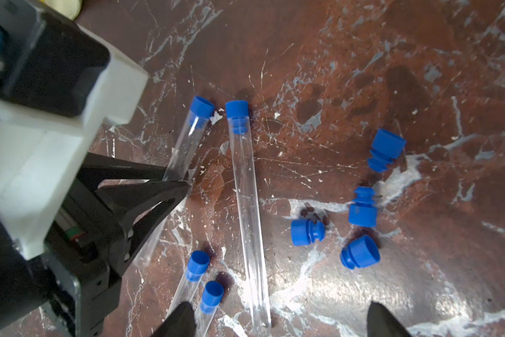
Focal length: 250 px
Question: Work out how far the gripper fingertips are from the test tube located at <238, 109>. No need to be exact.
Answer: 12 cm

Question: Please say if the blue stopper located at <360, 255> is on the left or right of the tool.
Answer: Right

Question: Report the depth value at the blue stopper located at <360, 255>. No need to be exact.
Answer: 15 cm

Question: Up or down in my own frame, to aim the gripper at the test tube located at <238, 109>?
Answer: Up

